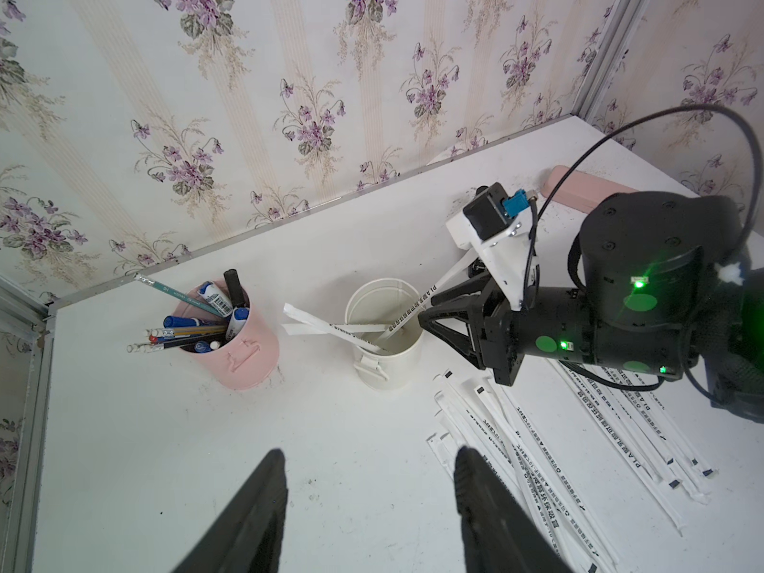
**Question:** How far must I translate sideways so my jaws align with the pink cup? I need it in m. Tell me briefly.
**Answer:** 0.161 m left to line up with the pink cup.

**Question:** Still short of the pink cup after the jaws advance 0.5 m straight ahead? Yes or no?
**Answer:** no

